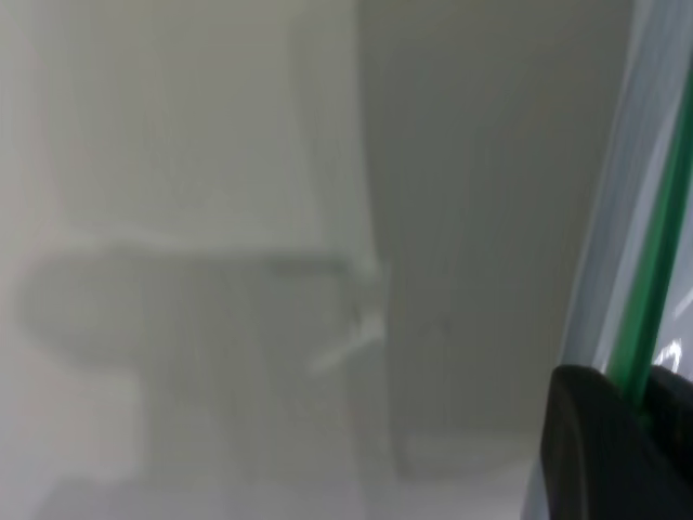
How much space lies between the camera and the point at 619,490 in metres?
0.087

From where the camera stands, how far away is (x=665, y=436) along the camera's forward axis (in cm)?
10.4

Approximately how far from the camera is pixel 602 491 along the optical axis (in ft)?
0.284

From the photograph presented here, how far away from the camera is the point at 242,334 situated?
0.186 meters

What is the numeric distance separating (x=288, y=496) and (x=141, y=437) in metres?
0.045

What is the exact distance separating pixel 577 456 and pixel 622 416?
0.049 ft

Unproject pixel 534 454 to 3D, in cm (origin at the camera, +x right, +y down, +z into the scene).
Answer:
(5.6, 5.8, 20.7)

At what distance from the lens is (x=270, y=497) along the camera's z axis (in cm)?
19.0

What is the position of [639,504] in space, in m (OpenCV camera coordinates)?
(0.036, 0.030, 0.084)

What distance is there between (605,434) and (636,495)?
16 millimetres

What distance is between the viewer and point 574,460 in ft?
0.320

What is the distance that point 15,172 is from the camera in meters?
0.169

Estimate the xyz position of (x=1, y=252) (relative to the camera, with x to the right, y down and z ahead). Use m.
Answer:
(-0.089, -0.004, 0.169)

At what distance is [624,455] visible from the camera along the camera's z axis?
0.315ft

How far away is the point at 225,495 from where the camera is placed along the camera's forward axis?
0.187m
